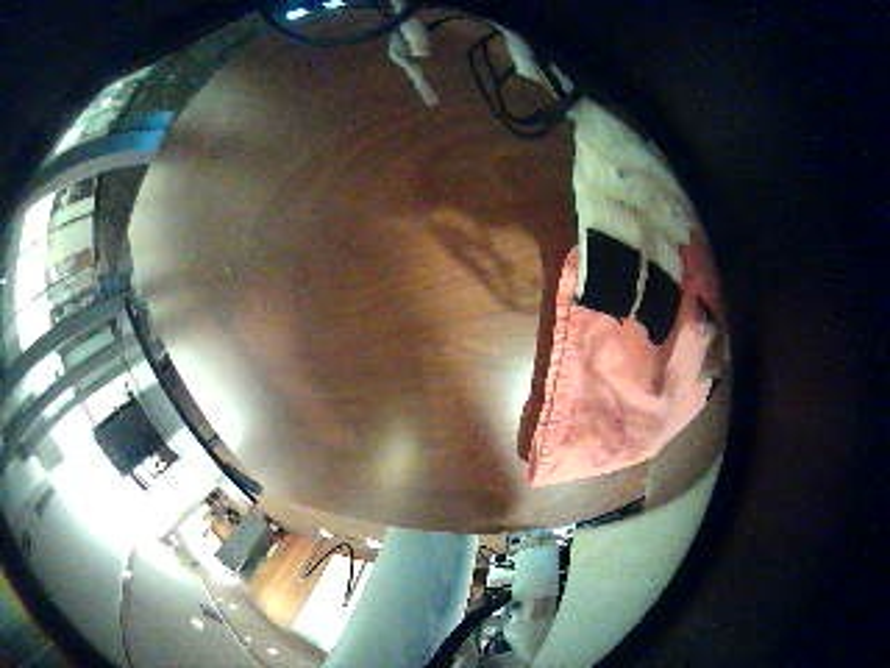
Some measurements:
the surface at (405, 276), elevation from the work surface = 0.0 cm
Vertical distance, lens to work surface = 11.0 cm
